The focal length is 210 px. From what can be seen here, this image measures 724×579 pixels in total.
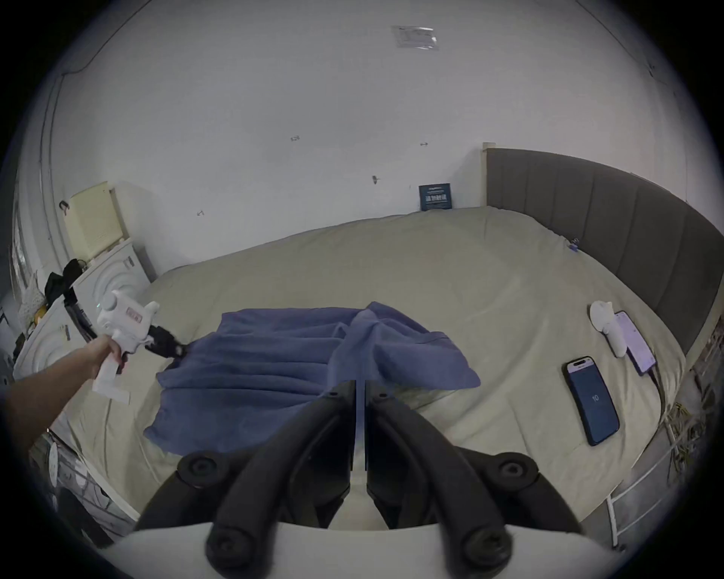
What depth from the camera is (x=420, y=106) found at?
2.491ft

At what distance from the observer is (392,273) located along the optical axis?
20.68 inches

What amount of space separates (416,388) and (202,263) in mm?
1235

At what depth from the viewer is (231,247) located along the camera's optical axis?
1067 millimetres

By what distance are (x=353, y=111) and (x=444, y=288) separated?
0.912 metres

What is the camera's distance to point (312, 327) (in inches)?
15.08

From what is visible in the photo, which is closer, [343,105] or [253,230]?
[343,105]

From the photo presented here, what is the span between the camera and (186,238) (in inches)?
39.27

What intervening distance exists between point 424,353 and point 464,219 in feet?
2.360

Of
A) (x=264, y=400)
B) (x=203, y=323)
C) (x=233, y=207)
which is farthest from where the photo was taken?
(x=233, y=207)

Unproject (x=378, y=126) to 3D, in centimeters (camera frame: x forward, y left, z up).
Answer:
(81.5, -7.6, 77.0)

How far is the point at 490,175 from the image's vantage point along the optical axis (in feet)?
2.752

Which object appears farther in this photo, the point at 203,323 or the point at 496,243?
the point at 496,243

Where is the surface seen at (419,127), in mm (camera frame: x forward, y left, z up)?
(825, -281, 788)

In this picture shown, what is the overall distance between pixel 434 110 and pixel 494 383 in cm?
115.4

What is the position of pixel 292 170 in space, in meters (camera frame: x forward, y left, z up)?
(0.898, 0.336, 0.577)

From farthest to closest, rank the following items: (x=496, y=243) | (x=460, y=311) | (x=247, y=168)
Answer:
(x=247, y=168), (x=496, y=243), (x=460, y=311)

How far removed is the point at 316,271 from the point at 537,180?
858 mm

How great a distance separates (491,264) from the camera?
0.475 metres

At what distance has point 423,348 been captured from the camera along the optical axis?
0.266 meters

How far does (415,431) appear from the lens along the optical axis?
0.062 m

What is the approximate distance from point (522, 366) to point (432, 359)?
15.9 centimetres

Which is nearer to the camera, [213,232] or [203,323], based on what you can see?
[203,323]
